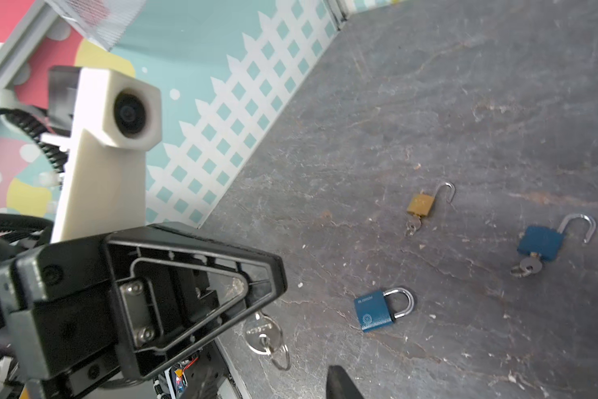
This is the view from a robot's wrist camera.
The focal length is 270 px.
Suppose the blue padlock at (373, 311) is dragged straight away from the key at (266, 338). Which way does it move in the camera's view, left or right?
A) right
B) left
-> A
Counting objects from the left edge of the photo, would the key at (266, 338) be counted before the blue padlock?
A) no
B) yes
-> B
